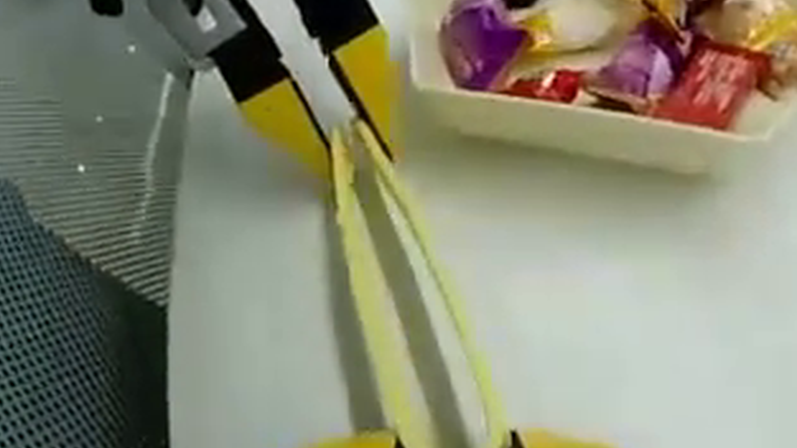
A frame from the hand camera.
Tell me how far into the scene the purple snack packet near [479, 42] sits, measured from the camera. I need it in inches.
~8.4 inches

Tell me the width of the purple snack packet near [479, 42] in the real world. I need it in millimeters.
~35 millimeters

